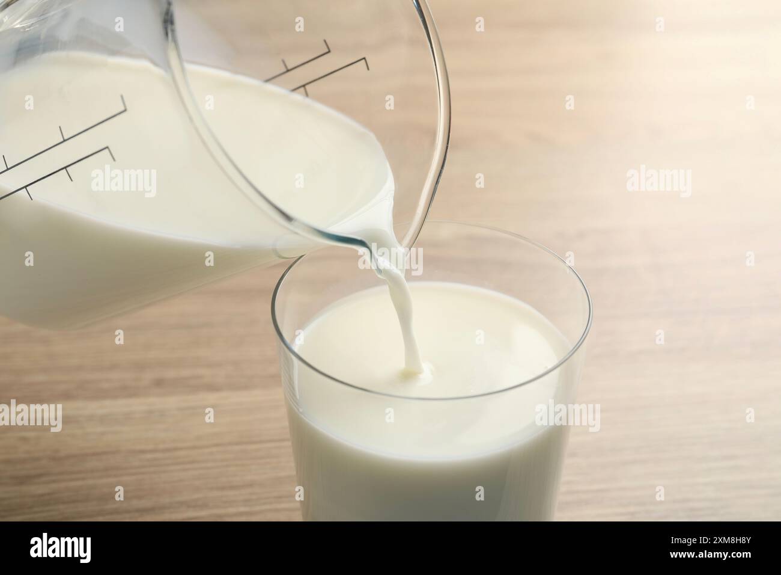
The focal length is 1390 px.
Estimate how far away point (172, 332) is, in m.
0.447
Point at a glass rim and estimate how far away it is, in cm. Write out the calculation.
Pixel: (449, 398)
Edges: (278, 337), (592, 311)
Span in the image = √((592 - 278)² + (337 - 311)²) = 315 px
True span ≈ 7.4 cm
Distance from the camera = focal length × true span / span in the image = 1390 × 7.4 / 315 = 32.7 cm
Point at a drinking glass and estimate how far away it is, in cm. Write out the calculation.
Pixel: (431, 429)
Edges: (297, 488), (583, 286)
Span in the image = √((583 - 297)² + (488 - 286)²) = 350 px
True span ≈ 8.3 cm
Distance from the camera = focal length × true span / span in the image = 1390 × 8.3 / 350 = 33.0 cm
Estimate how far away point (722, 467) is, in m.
0.401
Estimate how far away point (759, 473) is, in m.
0.398
